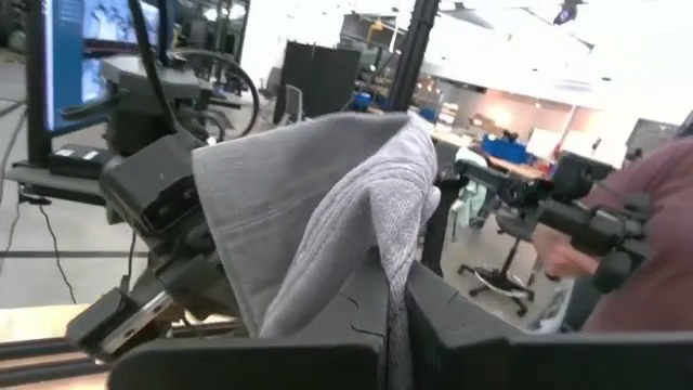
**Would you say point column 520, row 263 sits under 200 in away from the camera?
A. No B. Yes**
B.

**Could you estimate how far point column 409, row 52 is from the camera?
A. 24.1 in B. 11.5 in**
A.

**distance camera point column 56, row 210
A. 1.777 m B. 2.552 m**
B.

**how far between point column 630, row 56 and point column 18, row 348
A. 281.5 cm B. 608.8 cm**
B.

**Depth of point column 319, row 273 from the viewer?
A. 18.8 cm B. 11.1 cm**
B.

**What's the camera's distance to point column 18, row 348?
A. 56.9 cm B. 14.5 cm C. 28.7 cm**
A.

